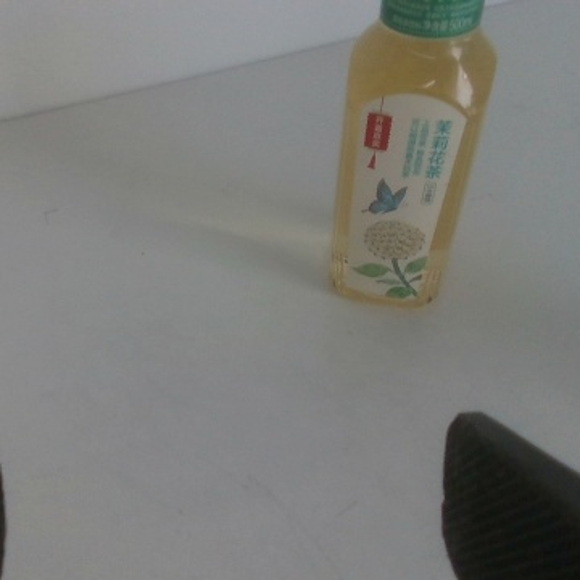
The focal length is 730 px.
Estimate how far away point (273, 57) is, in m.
0.579
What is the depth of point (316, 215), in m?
0.440
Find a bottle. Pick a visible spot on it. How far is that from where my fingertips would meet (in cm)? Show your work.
Where the fingertips would meet: pixel (230, 480), depth ≈ 11.9 cm
Bottle: pixel (422, 63), depth ≈ 28.8 cm
Ahead = object depth − fingertip depth = 28.8 − 11.9 = 16.9 cm
Right of the fingertips ≈ 8.1 cm
Down from the fingertips ≈ -12.0 cm
Total distance = √(ahead² + right² + down²) = √(16.9² + 8.1² + (-12.0)²) = 22.3 cm
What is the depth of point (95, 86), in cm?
55.3
